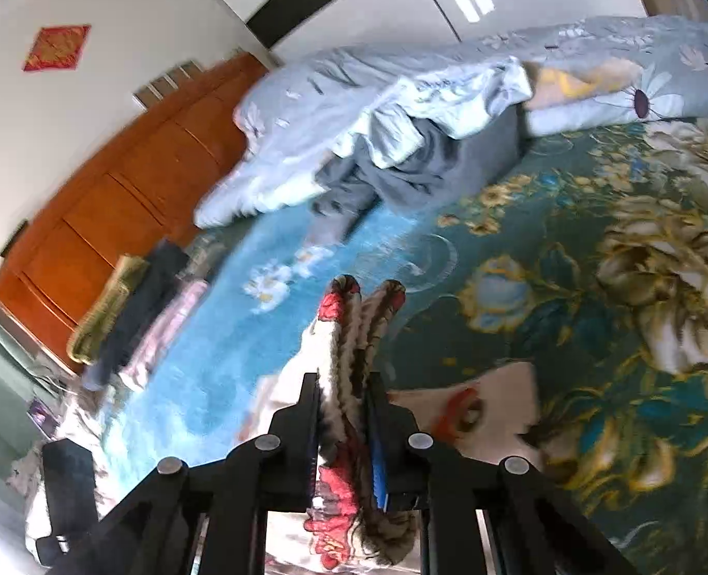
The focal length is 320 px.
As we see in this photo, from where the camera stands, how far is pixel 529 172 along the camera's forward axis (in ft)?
1.08

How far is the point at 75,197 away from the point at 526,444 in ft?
4.70

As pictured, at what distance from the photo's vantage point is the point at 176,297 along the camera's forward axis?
652mm

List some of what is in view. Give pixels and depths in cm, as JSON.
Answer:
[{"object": "cream car-print garment", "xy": [358, 337], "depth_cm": 12.2}]

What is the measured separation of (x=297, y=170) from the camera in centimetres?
72.6

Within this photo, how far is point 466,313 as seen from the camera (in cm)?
25.8

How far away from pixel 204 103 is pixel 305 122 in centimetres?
73.2

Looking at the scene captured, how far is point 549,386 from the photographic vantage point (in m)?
0.17

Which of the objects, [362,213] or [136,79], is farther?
[136,79]

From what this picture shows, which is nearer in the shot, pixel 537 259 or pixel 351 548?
pixel 351 548

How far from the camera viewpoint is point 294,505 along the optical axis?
63 millimetres

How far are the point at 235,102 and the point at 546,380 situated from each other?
5.450 ft

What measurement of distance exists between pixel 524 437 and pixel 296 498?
0.452 feet

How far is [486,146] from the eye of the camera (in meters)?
0.35

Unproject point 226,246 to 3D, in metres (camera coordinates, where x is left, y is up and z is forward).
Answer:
(0.362, 0.120, 0.853)

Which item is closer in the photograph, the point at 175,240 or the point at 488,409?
the point at 488,409

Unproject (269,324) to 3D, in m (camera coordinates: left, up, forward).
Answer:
(0.120, -0.053, 0.437)

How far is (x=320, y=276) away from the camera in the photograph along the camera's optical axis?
44.3cm
